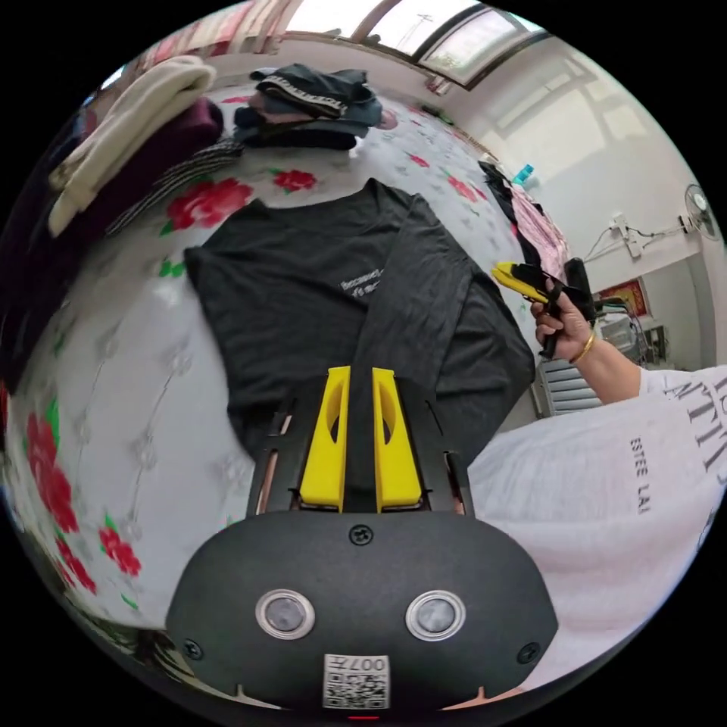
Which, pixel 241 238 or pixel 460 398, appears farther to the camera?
pixel 460 398

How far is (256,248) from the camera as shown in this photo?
281mm

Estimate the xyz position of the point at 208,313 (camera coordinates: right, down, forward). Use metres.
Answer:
(-0.209, -0.073, 0.231)

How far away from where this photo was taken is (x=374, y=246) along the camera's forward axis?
367mm

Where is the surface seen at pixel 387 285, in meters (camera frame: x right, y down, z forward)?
(0.036, -0.148, 0.356)

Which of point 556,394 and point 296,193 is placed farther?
point 556,394

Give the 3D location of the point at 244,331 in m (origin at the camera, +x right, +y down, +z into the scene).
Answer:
(-0.160, -0.050, 0.251)

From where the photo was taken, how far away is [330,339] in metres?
0.302

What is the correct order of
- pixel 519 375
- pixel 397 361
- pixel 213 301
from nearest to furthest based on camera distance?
pixel 213 301 → pixel 397 361 → pixel 519 375

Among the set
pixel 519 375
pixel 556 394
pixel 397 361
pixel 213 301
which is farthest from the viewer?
pixel 556 394

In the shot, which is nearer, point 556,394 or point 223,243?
point 223,243

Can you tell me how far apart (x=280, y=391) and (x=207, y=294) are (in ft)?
0.549

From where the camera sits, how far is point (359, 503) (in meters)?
0.266

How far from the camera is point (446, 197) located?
21.93 inches

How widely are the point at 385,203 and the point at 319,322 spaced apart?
356 millimetres

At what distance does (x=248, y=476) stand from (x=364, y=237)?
1.448ft

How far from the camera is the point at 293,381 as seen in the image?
0.260 metres

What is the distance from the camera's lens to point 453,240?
45.9 centimetres

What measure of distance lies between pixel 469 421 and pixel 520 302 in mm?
494

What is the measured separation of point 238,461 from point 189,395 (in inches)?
4.24

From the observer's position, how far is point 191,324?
235 millimetres

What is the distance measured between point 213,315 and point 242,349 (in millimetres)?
62

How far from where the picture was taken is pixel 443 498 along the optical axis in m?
0.060
